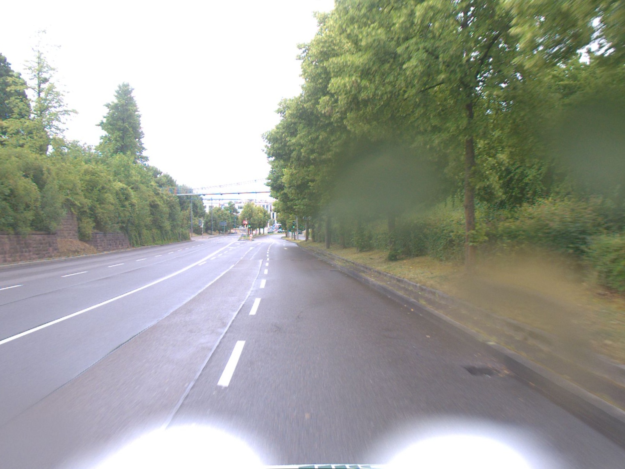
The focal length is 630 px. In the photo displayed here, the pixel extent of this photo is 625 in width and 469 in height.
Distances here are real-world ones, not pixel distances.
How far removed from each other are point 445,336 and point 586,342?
2.91 m

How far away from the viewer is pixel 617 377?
597cm

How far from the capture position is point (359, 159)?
80.0 feet

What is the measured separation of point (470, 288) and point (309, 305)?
133 inches

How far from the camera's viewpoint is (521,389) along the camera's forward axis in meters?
6.35

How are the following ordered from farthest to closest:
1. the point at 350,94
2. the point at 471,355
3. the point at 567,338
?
the point at 350,94 → the point at 471,355 → the point at 567,338

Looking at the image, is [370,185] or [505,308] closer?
[505,308]

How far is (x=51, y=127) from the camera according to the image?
36132 millimetres

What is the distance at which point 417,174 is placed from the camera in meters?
24.5

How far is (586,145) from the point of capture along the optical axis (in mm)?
15764

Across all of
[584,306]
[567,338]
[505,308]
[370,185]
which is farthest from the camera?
[370,185]

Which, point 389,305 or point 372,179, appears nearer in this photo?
point 389,305

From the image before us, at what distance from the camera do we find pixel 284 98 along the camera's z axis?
2480 centimetres

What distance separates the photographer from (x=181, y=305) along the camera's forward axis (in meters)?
13.4

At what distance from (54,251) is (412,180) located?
18380mm

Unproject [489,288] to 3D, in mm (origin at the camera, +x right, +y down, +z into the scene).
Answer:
(3424, 995, 12205)

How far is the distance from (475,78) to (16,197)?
75.9 ft

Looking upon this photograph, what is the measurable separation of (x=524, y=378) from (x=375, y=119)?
870 centimetres

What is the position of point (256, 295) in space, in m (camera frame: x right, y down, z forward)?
(-1.39, 1.44, 15.72)

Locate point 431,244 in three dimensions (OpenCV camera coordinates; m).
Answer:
(3.92, 0.32, 20.68)

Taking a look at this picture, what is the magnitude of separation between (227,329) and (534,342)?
479 cm

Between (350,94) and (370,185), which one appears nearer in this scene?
(350,94)

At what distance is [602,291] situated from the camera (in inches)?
381
